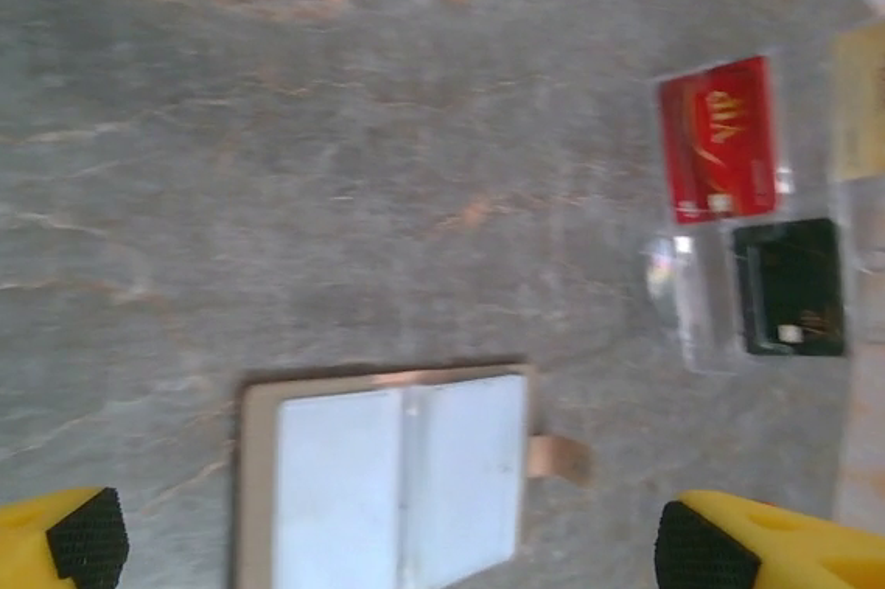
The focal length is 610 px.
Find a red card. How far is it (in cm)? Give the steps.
Position in the image: (717, 108)
Edge pixels: (711, 68), (729, 216)
Apparent size = sqrt((729 - 711)^2 + (216 - 68)^2) = 149 px
Real size ≈ 8.9 cm
Distance = focal length * real size / apparent size = 610 * 8.9 / 149 = 36.4 cm
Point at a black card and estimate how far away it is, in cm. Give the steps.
Position in the image: (786, 260)
Edge pixels: (784, 223), (795, 353)
Apparent size = sqrt((795 - 784)^2 + (353 - 223)^2) = 130 px
Real size ≈ 8.6 cm
Distance = focal length * real size / apparent size = 610 * 8.6 / 130 = 40.4 cm
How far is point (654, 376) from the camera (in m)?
0.393
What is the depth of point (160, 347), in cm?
20.7
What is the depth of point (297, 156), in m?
0.234
